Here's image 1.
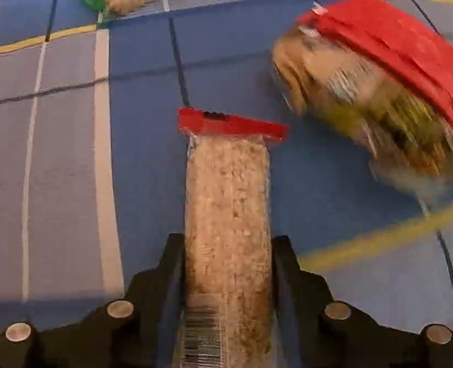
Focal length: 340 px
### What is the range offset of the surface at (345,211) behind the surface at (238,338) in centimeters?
4.7 cm behind.

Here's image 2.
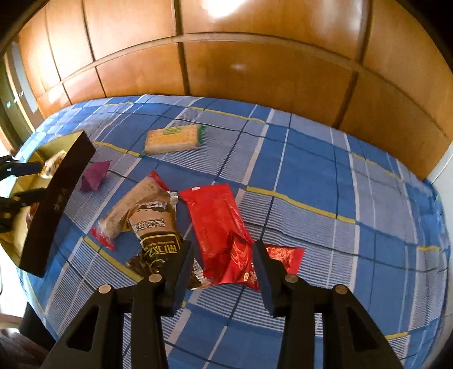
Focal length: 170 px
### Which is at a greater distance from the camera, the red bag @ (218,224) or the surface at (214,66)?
The surface at (214,66) sits farther back.

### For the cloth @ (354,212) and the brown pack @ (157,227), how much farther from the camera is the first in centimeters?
That's about 3.5 cm.

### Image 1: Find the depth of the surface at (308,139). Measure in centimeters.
About 14.9 cm from the camera.

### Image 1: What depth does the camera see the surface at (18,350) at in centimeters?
It's roughly 5.8 cm from the lens.

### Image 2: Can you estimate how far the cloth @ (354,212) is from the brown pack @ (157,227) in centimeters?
About 25.8 cm apart.

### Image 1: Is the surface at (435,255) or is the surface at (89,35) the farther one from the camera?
It would be the surface at (89,35).

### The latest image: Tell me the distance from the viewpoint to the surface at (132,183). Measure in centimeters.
It's roughly 23.2 cm from the lens.

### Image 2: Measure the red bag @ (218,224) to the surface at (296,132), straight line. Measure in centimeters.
Roughly 23.3 cm in a straight line.

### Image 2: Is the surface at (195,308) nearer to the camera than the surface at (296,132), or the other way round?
I'd say the surface at (195,308).

